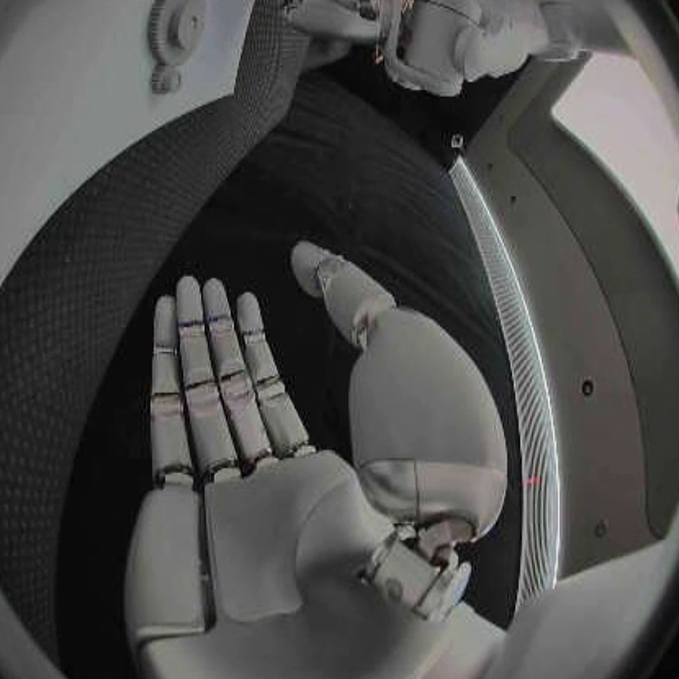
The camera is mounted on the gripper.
Compute the depth of the spot at pixel (382, 172) in camera coordinates. In cm, please. Just the number.
131.4
How far is the spot at pixel (403, 269) from me, looking through this camera in cm? Just the number.
100.8
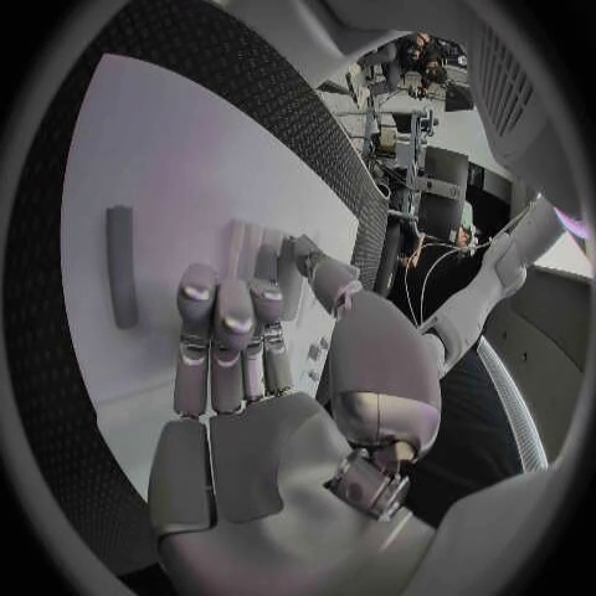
Compute the depth of the spot at pixel (391, 270) in camera coordinates. In cm, please. Just the number.
117.6
How far is the spot at pixel (388, 277) from me, looking through this camera in cm? Just the number.
117.7
